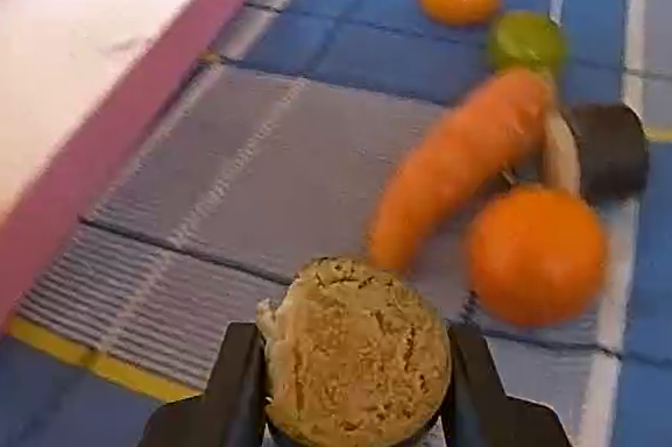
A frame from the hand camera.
After mirroring the image left-to-right, is the orange at 538,245 on the left or right side? Return JSON.

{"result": "left"}

If you cropped rows off the top of the photo one at a time, which of the orange at 538,245 or the carrot would disappear first? Return JSON.

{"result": "the carrot"}

Flicking between left and right images of a stereo camera here, which would appear to jump less: the green fruit at 531,40 or the orange at 538,245? Return JSON.

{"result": "the green fruit"}

If the green fruit at 531,40 and the orange at 538,245 swapped places, would the green fruit at 531,40 end up closer to the camera than it is now? Return JSON.

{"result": "yes"}

